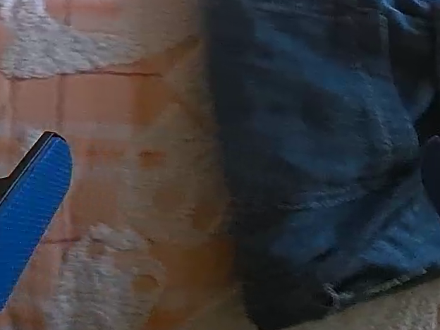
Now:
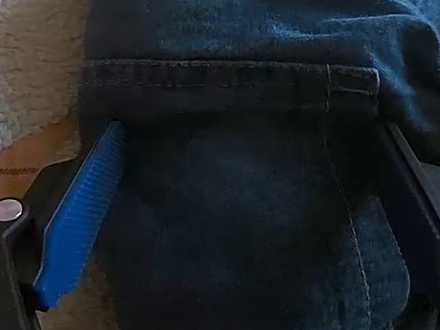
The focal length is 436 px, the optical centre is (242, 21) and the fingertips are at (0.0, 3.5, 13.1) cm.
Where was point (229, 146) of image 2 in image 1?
[297, 43]
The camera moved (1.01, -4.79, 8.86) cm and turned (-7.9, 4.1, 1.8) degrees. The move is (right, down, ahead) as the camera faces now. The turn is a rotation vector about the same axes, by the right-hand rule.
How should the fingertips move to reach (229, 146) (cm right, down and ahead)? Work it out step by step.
Same point in image 1: (297, 43)
Lens distortion: small
With the camera's turn undone = (297, 43) rotated by (7.9, -4.1, -1.8) degrees = (265, -18)
Parallax in y = -18 - 146 = -164 px
Pixels from centre = -18 - 21 = -39 px
Depth = (focal length * move down - pixels from centre * move ahead) / parallax = (436 * (-4.79) - (-39) * 8.86) / (-164) = (-2088.44 - (-345.54)) / (-164) = -1742.9 / (-164) = 10.6 cm
Right of the camera ≈ -0.3 cm
Down from the camera ≈ 3.2 cm
Offset = (right, down, depth) - fingertips = (-0.3, 3.2, 10.6) - (0.0, 3.5, 13.1) = (-0.3, -0.3, -2.5) cm
Between the fingers? yes
